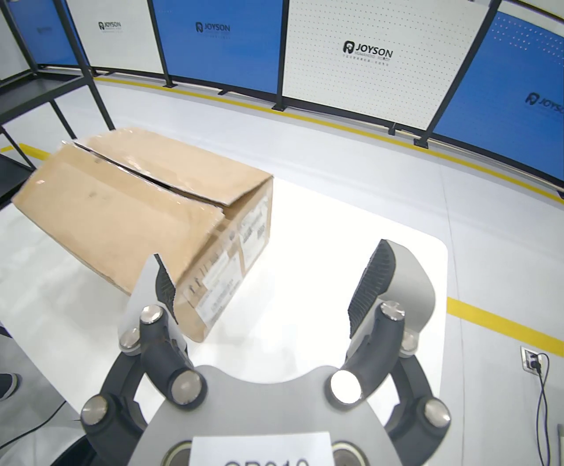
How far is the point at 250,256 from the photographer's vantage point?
0.379 m

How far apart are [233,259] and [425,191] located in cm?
173.8

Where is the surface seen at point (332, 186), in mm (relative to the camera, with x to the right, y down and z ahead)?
(398, -315, 1519)

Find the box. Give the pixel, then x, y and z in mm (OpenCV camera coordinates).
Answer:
(145, 207), at (-168, -30, 271)

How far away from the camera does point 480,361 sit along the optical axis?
2.793 feet

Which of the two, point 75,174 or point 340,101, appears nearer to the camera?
point 75,174

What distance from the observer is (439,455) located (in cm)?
63.2

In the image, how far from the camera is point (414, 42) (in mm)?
1511

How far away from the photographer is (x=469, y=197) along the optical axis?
1.537m

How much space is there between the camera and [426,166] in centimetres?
174.2

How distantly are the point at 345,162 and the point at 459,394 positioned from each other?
1.526m

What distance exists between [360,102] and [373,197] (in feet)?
3.695

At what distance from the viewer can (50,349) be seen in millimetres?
297

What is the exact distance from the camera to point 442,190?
1569 millimetres

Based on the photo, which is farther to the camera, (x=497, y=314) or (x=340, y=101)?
(x=340, y=101)

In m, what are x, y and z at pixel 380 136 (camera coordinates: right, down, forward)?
(0.994, -0.902, 1.985)

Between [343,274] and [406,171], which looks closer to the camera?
[343,274]

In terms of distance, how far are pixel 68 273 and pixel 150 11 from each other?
2.961 meters
